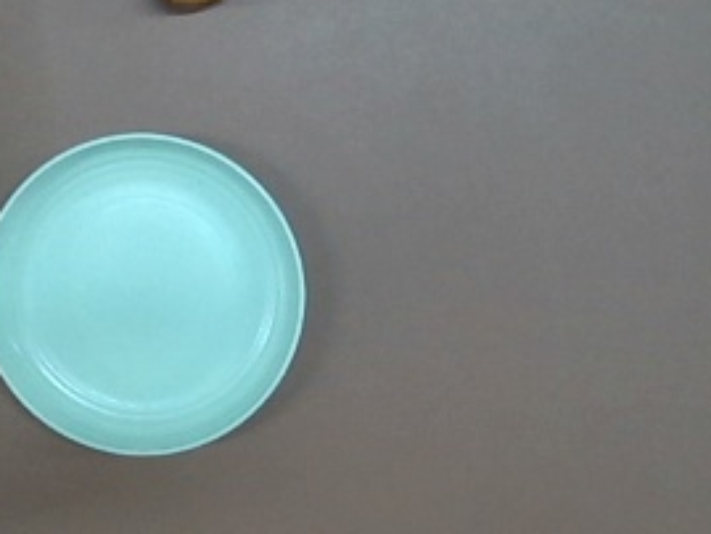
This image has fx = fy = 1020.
Q1. Judge whether the spot at pixel (30,374) lies more than 40cm away from the camera. True or false?
A1. true

Q2. I'd like the distance from the camera to the spot at pixel (347,498). Tell me briefly.
A2. I'd say 66.9cm.

Q3. Can you estimate how far the spot at pixel (80,424) is from the spot at pixel (448,289)? Tell me briefly.
A3. It comes to 24.8cm.

Q4. For the log: distance between the spot at pixel (516,152) and the spot at pixel (170,181)? Tell me briefly.
A4. They're about 21.7cm apart.

Q5. What's the depth to the spot at pixel (516,152)? Tell me briefly.
A5. 65.5cm.

Q6. Could you estimate how far the spot at pixel (80,424) is from the camera? Tell me briefly.
A6. Roughly 62.4cm.

Q7. Guess how far the spot at pixel (215,358) is from the lens. Tell me briefly.
A7. 63.6cm or so.

